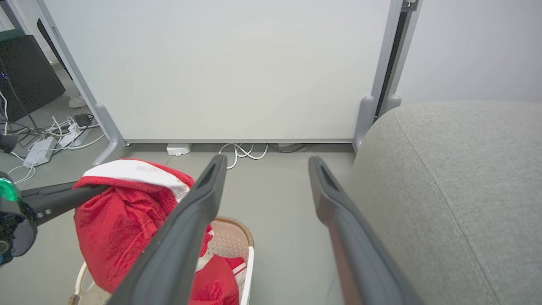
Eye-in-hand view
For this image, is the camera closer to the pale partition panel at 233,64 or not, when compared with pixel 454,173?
no
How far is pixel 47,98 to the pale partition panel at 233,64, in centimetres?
196.4 centimetres
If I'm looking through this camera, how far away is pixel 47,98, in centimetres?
158.5 centimetres
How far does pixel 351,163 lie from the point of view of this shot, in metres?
0.757 metres
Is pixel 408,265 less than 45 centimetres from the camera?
yes
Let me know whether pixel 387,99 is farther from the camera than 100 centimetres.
no
